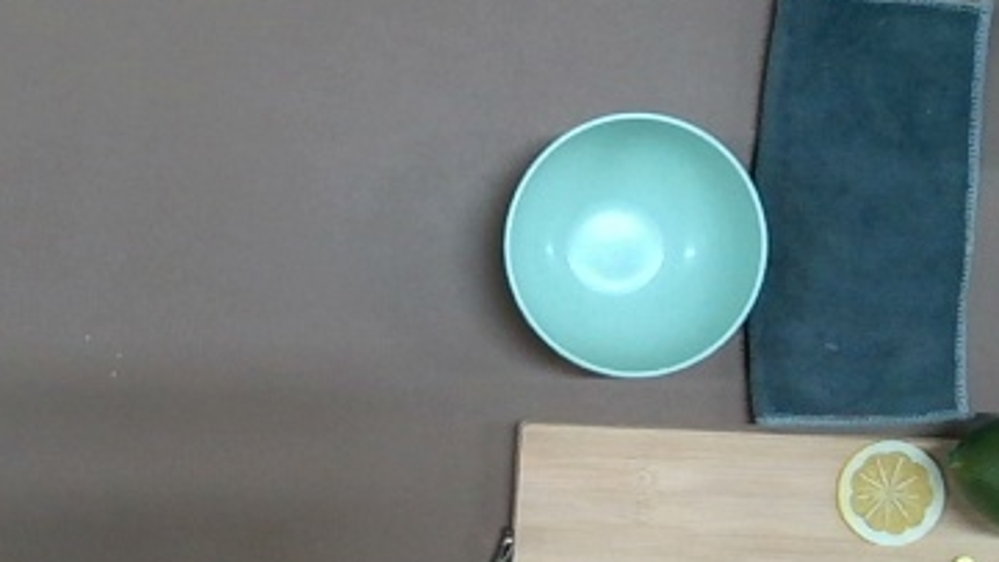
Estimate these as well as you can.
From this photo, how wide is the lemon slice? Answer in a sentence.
A grasp on the lemon slice requires a jaw opening of about 5.8 cm.

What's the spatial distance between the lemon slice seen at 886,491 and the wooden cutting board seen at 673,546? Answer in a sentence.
The distance of the lemon slice seen at 886,491 from the wooden cutting board seen at 673,546 is about 12.1 cm.

